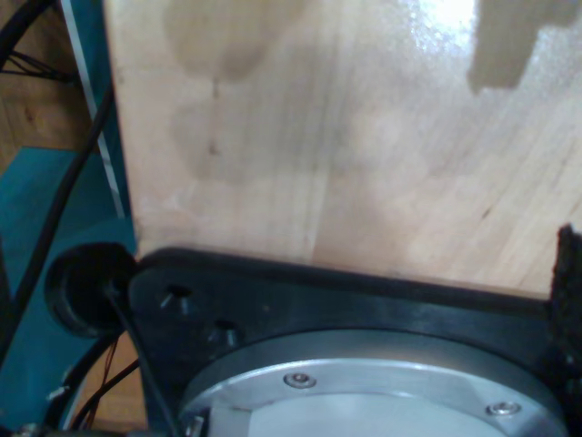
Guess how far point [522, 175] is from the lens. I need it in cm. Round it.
About 11 cm from the camera.
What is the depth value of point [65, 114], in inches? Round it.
Approximately 48 in.
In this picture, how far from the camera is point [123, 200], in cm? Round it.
Looks like 100 cm.
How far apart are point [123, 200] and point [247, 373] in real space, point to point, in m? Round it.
My estimate is 0.91 m.
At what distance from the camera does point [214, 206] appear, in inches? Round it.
Point [214, 206] sits about 5 in away.
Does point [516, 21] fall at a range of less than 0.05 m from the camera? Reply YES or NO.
NO
